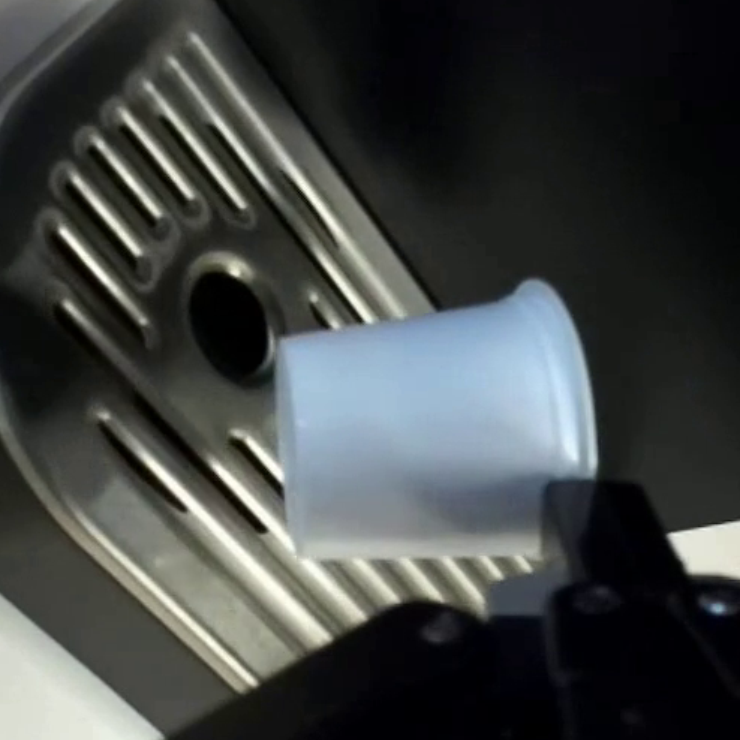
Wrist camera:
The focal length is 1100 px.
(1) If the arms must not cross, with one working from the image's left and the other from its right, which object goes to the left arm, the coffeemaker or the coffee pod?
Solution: the coffeemaker
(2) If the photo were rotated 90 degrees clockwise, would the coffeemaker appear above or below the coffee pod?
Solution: above
